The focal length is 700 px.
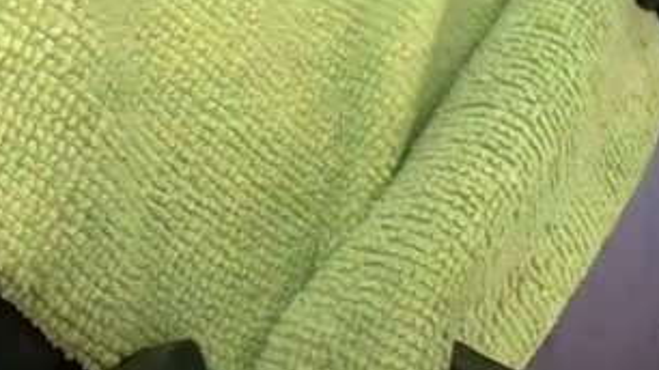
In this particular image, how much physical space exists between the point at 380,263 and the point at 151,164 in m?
0.035

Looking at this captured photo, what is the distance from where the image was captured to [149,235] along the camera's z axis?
9.6 cm

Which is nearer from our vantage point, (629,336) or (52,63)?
(52,63)

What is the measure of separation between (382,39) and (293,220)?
0.103 feet

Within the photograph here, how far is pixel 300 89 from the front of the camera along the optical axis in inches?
4.26

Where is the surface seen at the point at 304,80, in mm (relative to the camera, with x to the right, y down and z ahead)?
(-4, -16, 109)

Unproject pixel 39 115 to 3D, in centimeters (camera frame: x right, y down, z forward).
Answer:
(-3.8, -0.9, 8.8)

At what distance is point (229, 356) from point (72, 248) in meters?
0.028

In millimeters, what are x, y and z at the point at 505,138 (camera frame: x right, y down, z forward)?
(25, -6, 109)

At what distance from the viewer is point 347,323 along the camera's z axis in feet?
0.319

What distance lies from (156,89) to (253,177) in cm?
1.9

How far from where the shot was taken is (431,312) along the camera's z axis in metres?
0.099

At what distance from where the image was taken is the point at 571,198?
0.118 meters

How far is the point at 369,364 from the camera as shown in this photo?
0.095 meters

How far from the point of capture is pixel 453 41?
0.402ft

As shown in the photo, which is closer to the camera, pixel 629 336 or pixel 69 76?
pixel 69 76

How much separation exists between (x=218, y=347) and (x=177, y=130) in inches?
1.26

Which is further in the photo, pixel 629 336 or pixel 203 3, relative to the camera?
pixel 629 336

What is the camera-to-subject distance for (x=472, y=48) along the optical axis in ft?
0.405

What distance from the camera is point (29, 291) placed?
87 mm
